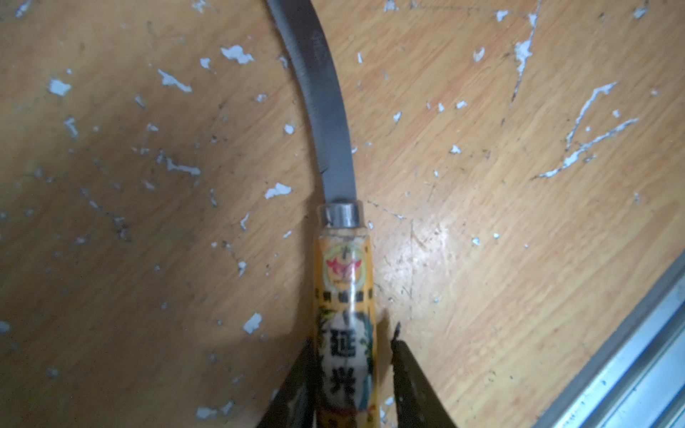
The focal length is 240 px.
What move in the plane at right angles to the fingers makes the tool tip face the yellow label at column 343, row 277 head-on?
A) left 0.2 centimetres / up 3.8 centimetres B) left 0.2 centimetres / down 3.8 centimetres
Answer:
A
